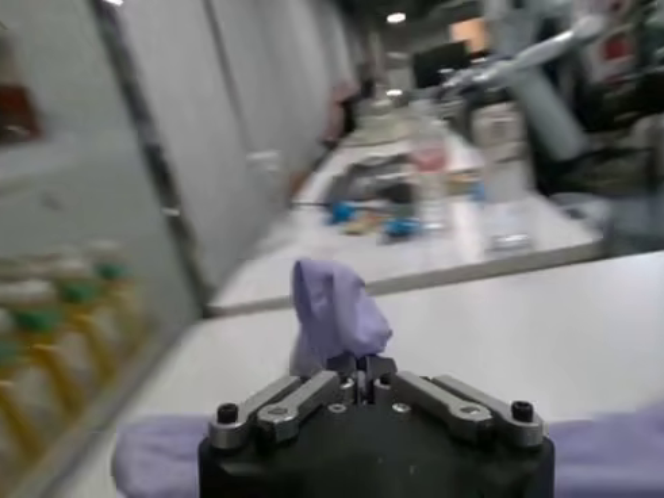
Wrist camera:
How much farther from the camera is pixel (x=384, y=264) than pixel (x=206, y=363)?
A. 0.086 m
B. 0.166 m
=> B
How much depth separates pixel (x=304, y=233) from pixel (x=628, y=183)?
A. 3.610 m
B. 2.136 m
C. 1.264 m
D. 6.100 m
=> B
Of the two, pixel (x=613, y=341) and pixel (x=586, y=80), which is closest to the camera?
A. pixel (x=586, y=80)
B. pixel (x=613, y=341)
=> B
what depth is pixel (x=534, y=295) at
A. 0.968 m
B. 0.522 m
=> B
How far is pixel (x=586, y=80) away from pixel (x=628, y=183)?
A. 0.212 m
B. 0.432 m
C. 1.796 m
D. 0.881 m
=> D
